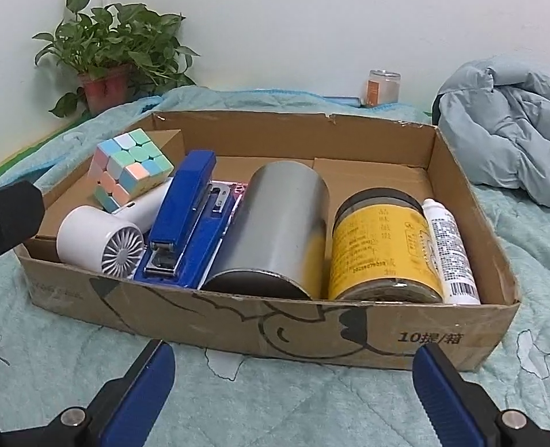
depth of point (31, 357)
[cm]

about 24.6 cm

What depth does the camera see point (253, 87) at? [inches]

about 38.9 in

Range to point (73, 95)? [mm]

about 919 mm

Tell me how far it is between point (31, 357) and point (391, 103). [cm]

about 91.7 cm

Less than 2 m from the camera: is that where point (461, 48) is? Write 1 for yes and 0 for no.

1

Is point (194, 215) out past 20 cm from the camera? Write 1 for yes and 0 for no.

1

